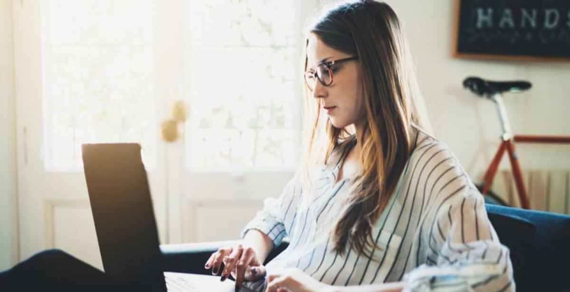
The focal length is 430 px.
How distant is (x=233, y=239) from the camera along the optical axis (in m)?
2.25

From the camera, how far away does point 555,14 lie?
7.67 feet

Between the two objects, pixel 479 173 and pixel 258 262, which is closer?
pixel 258 262

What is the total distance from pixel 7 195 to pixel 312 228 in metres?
1.82

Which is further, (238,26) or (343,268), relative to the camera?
(238,26)

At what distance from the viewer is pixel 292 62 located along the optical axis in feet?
7.39

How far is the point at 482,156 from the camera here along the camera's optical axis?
241 cm

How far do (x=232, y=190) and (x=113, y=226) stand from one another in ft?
5.12

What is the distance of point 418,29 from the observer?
2.29m

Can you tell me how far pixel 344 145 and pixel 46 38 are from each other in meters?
1.78

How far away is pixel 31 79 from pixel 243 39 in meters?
1.06

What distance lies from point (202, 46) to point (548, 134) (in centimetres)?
199

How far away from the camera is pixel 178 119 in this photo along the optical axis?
2166mm

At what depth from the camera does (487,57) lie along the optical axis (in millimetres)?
2332

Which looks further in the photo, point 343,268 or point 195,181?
point 195,181

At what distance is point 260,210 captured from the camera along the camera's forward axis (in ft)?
7.42

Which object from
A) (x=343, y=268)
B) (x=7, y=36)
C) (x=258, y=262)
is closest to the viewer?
(x=343, y=268)

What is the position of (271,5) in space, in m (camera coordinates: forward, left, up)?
(2.24, 0.07, 0.73)

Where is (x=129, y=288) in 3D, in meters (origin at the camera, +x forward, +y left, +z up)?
(0.67, 0.24, -0.22)

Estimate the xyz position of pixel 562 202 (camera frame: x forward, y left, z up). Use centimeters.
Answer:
(243, -155, -31)

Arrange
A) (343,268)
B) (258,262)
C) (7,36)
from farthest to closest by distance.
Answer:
(7,36)
(258,262)
(343,268)

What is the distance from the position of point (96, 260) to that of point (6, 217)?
18.6 inches

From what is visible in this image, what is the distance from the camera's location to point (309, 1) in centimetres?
219
